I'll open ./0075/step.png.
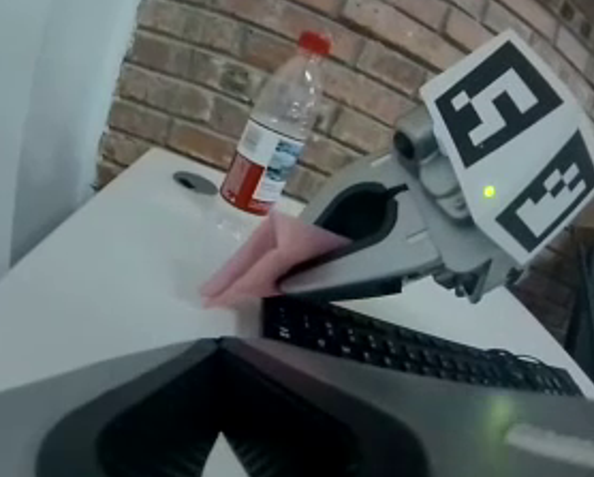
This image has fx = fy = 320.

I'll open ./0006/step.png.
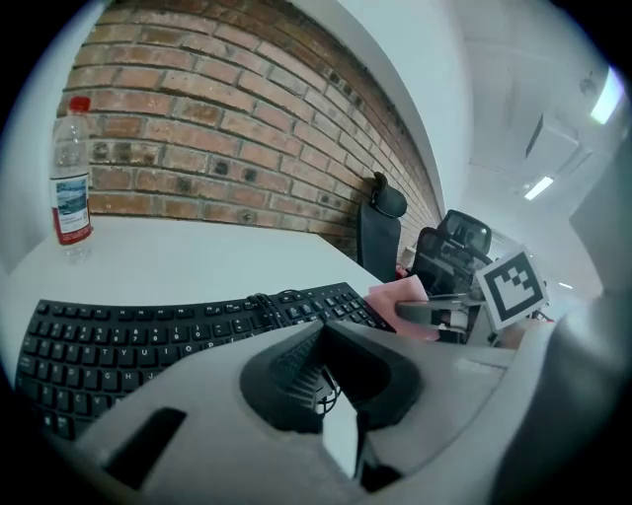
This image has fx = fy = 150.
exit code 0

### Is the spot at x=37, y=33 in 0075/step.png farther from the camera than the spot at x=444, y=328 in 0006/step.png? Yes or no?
yes

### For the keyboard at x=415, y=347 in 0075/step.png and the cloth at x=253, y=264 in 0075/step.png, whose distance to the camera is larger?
the keyboard

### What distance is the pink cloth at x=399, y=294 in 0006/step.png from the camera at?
about 211 millimetres

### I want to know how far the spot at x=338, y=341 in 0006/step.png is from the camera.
about 84 millimetres

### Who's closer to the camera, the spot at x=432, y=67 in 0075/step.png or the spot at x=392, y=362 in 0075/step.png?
the spot at x=392, y=362 in 0075/step.png

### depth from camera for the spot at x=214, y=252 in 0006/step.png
about 255 millimetres

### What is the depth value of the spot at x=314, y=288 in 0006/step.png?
about 227 millimetres

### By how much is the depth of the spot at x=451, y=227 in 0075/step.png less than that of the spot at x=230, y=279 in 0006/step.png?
38 millimetres

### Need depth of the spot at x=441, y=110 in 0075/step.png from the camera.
about 167 millimetres

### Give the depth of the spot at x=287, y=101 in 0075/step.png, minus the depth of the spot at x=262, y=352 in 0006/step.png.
237 millimetres

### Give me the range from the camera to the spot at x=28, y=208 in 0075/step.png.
about 341 millimetres

